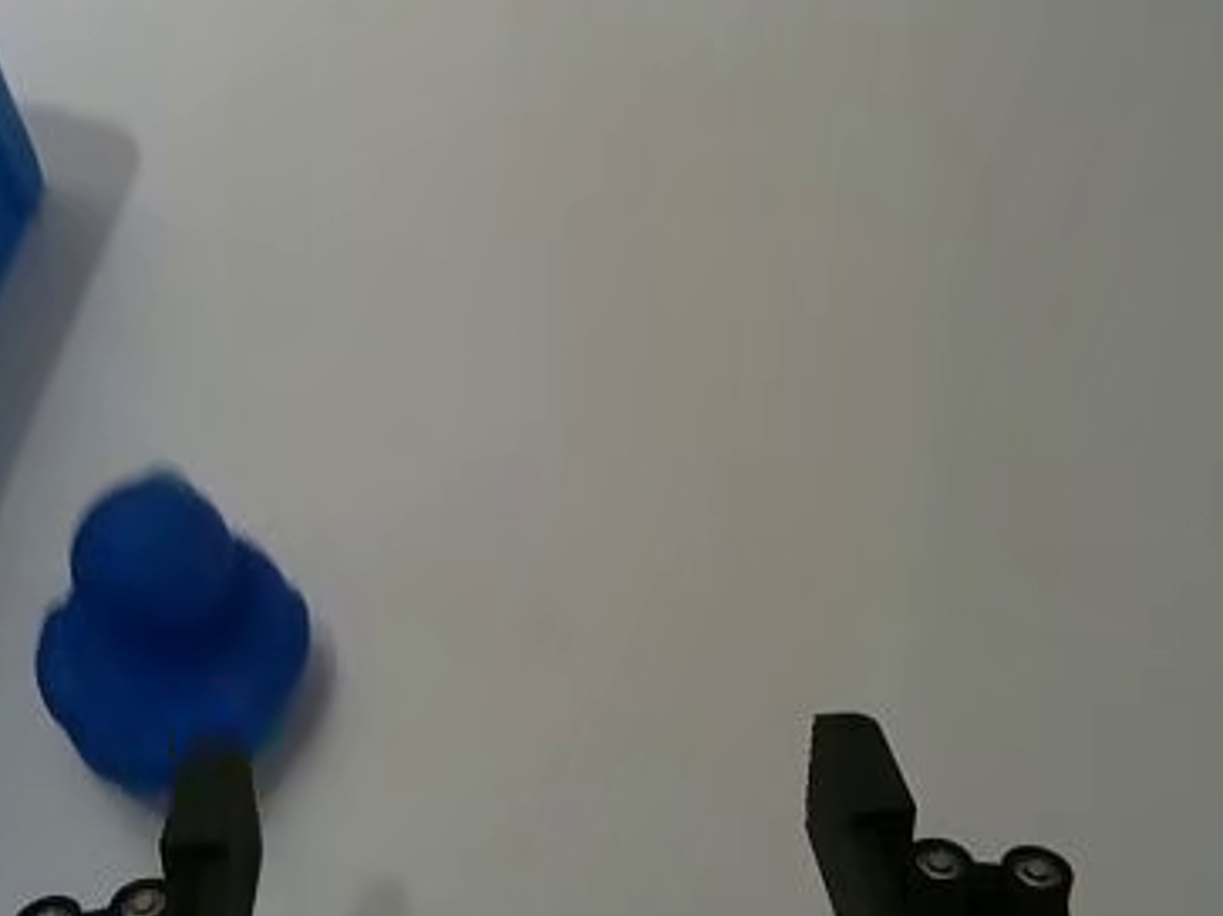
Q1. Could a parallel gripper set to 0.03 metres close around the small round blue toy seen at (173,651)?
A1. no

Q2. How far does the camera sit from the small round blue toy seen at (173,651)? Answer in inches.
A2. 8.7

